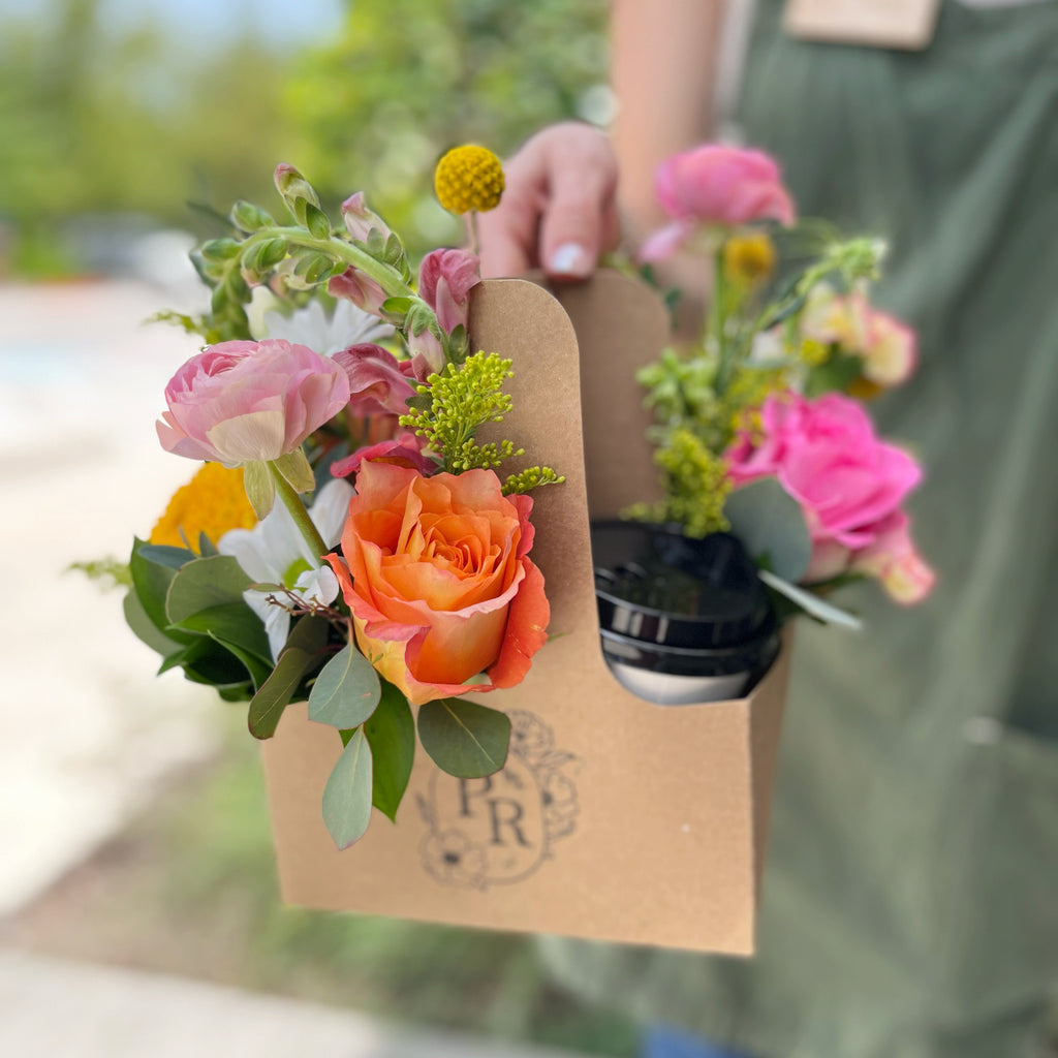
(1) camera to the yellow solidago sprig at (470, 412) longer than camera to the black plastic coffee cup lid at (676, 586)?
Solution: Nope.
(2) Verify: the spot at (854, 516) has smaller depth from the camera than the cardboard carrier handle at (574, 423).
Solution: Nope.
(3) Distance between the spot at (874, 564) and the cardboard carrier handle at (574, 423) please
(Unit: m) Just the number.
Solution: 0.22
(4) So how far away from us is the spot at (517, 659) in this picture? (Unit: m) Just the number.
Solution: 0.57
(5) Is the spot at (874, 564) further away from the camera than the spot at (376, 474)?
Solution: Yep.
(6) Tell me how far into the scene the flower arrangement at (347, 496) sits, measured from the camera. (Unit: m) Just the number.
Solution: 0.60
(7) Say how far the flower arrangement at (347, 496) is from the black plastic coffee cup lid at (676, 586). (Unit: m) Just the number.
Solution: 0.18
